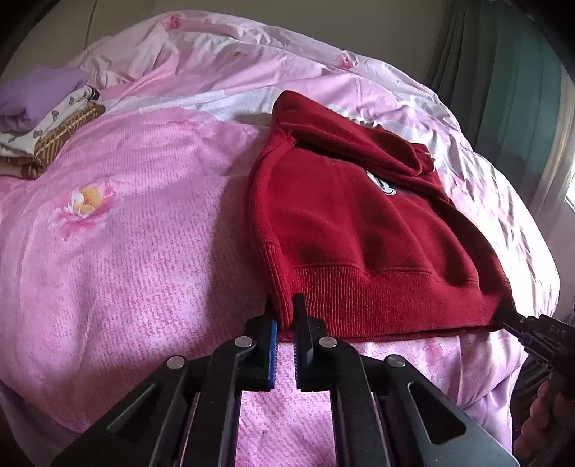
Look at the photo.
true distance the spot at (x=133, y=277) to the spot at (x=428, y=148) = 60 cm
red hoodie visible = yes
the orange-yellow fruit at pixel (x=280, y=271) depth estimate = no orange-yellow fruit visible
